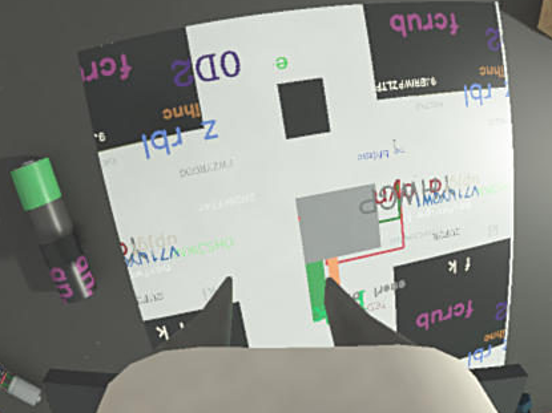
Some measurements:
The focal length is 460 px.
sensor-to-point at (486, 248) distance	240 mm
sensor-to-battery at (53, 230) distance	180 mm
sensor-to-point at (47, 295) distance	204 mm
